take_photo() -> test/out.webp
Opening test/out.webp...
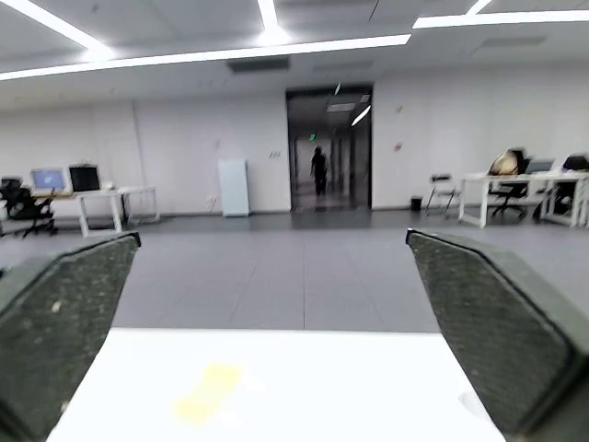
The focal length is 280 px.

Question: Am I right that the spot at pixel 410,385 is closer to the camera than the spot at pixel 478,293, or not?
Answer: no

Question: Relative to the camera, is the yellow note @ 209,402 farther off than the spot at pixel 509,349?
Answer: yes

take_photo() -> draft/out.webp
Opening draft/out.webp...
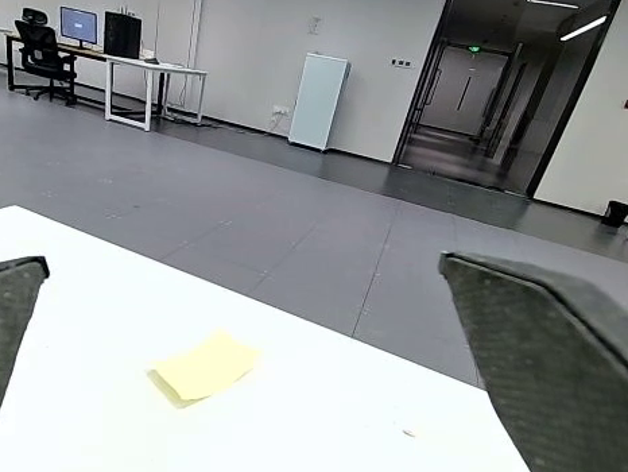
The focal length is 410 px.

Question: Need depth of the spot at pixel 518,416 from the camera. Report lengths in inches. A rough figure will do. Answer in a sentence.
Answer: In this image, the depth of the spot at pixel 518,416 is roughly 3 inches.

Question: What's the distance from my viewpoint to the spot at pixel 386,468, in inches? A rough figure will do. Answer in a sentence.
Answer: From where the picture was taken, the spot at pixel 386,468 is about 11 inches away.

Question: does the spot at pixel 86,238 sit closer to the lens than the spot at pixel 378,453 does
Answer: no

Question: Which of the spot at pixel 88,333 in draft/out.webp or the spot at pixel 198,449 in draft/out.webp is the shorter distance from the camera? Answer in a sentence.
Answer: Between the spot at pixel 88,333 in draft/out.webp and the spot at pixel 198,449 in draft/out.webp, the one closer to the camera is the spot at pixel 198,449 in draft/out.webp.

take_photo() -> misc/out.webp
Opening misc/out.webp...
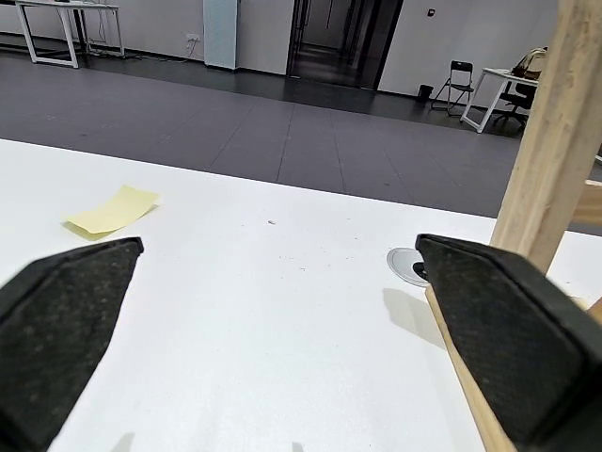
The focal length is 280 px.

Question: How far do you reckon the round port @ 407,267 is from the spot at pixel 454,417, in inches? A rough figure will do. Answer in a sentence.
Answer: Going straight from the round port @ 407,267 to the spot at pixel 454,417 covers 6 inches.

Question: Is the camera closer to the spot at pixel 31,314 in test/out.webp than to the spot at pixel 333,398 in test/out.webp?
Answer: yes

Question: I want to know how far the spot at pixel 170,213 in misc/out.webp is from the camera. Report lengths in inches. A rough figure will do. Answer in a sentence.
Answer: Relative to the camera, the spot at pixel 170,213 in misc/out.webp sits at a depth of 13 inches.

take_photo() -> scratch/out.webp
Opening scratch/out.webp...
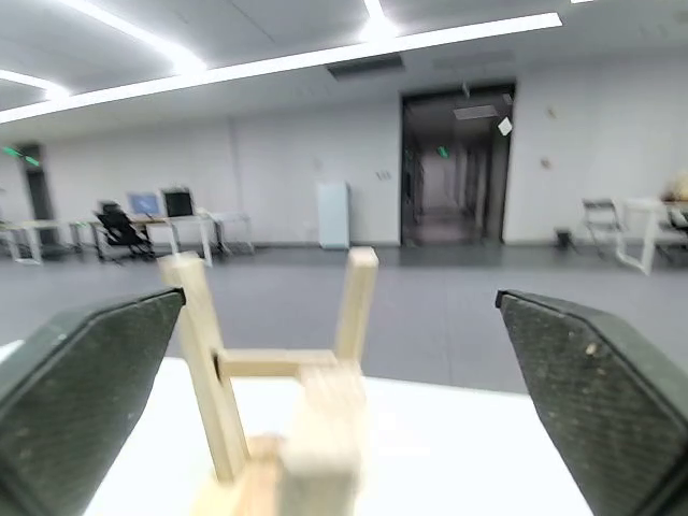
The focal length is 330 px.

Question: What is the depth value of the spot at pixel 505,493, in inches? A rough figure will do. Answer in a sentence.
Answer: In camera coordinates, the spot at pixel 505,493 has a depth of 12 inches.

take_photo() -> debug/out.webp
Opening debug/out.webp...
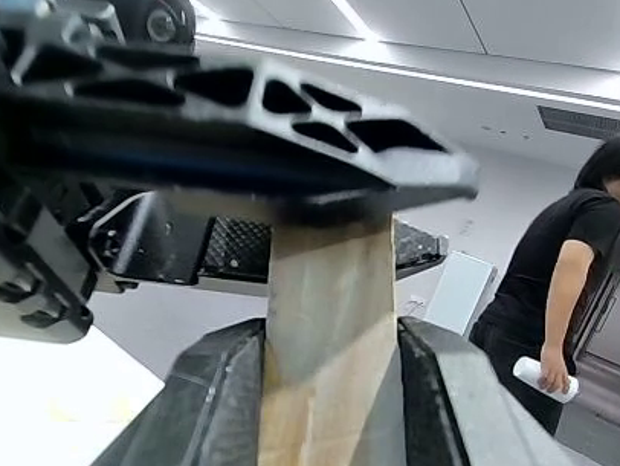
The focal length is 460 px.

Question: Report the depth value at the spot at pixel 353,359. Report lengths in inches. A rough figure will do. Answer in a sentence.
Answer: The camera sees the spot at pixel 353,359 at a depth of 4 inches.

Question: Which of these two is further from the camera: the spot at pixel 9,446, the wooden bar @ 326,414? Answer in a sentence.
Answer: In terms of distance to the camera, between the spot at pixel 9,446 and the wooden bar @ 326,414 the larger belongs to the spot at pixel 9,446.

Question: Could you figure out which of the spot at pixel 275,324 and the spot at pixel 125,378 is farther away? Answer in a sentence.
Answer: Of the spot at pixel 275,324 and the spot at pixel 125,378, the camera is farther from the spot at pixel 125,378.

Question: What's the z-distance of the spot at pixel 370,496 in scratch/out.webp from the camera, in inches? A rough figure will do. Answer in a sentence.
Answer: The z-distance from the camera to the spot at pixel 370,496 in scratch/out.webp is 12 inches.

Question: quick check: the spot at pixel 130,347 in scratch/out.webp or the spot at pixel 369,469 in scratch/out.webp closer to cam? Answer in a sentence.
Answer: Comparing the spot at pixel 130,347 in scratch/out.webp and the spot at pixel 369,469 in scratch/out.webp, the smaller distance from the camera belongs to the spot at pixel 130,347 in scratch/out.webp.

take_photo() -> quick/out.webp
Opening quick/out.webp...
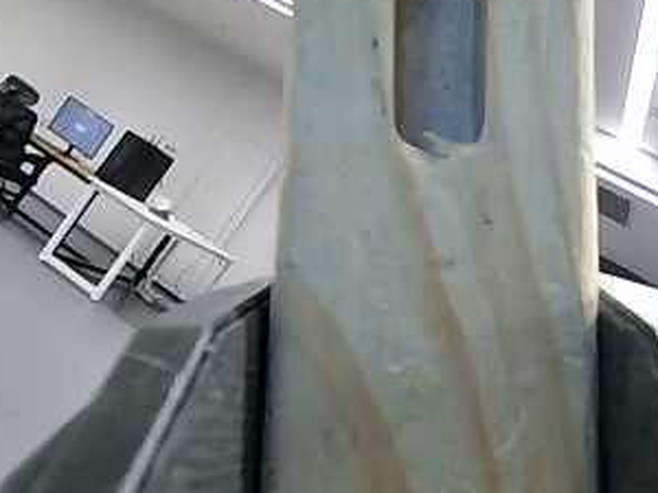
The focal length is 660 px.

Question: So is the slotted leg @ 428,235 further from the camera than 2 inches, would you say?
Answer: yes

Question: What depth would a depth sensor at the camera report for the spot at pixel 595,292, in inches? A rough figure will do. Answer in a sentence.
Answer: Measured from the camera, the spot at pixel 595,292 is 3 inches away.

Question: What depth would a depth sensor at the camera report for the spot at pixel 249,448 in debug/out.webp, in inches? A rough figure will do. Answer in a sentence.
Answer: From the lens, the spot at pixel 249,448 in debug/out.webp is about 3 inches away.

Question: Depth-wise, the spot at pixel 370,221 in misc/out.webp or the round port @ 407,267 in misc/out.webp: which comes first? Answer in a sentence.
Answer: Comparing the spot at pixel 370,221 in misc/out.webp with the round port @ 407,267 in misc/out.webp, the nearer to the camera is the round port @ 407,267 in misc/out.webp.

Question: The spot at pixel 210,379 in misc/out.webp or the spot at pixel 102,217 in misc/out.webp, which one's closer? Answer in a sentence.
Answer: Of the spot at pixel 102,217 in misc/out.webp and the spot at pixel 210,379 in misc/out.webp, the camera is closer to the spot at pixel 210,379 in misc/out.webp.

